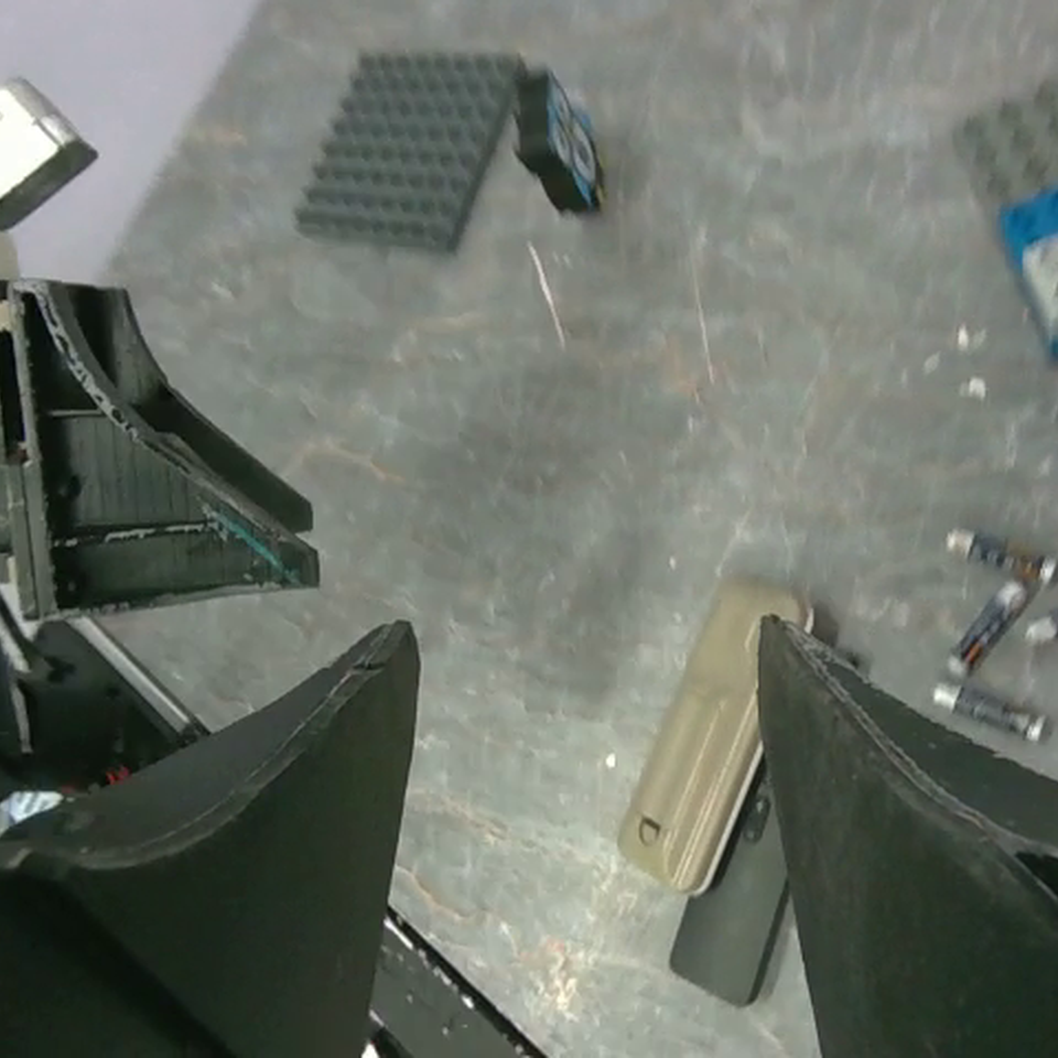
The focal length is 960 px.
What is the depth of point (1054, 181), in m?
0.41
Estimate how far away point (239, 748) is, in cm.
9.4
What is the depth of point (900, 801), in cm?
8.1
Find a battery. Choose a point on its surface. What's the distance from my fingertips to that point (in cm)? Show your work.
Where the fingertips would meet: pixel (586, 641), depth ≈ 14.9 cm
Battery: pixel (986, 549), depth ≈ 39.1 cm
Forward = object depth − fingertip depth = 39.1 − 14.9 = 24.2 cm
Right of the fingertips ≈ 16.2 cm
Down from the fingertips ≈ -0.9 cm
Distance = √(forward² + right² + down²) = √(24.2² + 16.2² + (-0.9)²) = 29.1 cm
